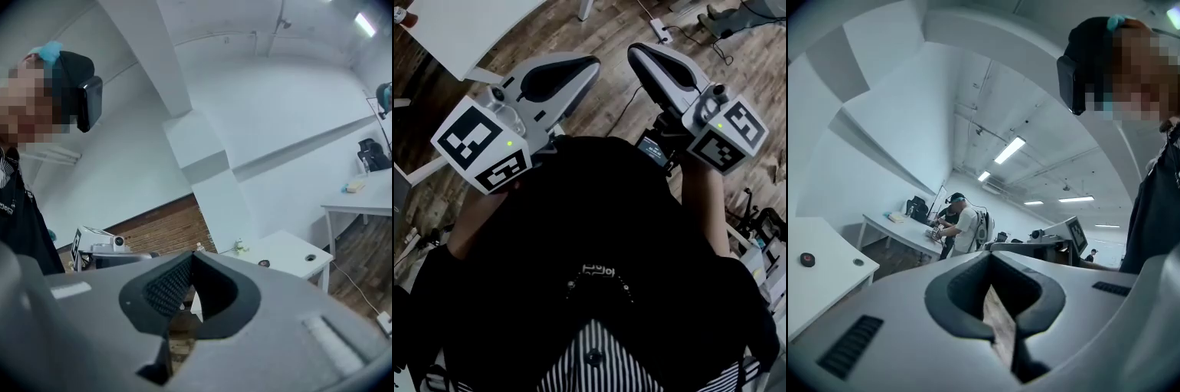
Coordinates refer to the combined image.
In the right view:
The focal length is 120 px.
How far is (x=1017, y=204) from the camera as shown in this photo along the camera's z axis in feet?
16.555

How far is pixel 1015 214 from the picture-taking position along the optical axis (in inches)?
195.51

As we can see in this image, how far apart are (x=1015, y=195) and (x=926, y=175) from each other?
3.740 meters

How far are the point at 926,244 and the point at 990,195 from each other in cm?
400.3

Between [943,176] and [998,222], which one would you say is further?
[998,222]

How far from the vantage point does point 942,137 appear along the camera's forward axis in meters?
2.054

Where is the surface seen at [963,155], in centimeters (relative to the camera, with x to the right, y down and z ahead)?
(-64.4, -128.8, 352.2)

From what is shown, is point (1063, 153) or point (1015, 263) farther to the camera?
point (1063, 153)

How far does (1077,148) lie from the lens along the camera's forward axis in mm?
1768

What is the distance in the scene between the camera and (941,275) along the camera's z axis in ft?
0.206

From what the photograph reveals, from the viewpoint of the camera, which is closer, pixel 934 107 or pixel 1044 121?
pixel 934 107

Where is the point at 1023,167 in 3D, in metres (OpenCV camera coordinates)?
(1.155, -0.827, 3.250)

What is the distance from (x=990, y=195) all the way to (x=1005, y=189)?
0.680 meters

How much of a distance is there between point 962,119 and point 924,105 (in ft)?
3.921

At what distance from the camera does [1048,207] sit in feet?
16.197

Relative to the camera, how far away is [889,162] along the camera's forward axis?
1.112 m

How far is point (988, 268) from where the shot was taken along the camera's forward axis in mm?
96

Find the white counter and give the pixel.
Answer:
[790, 307]
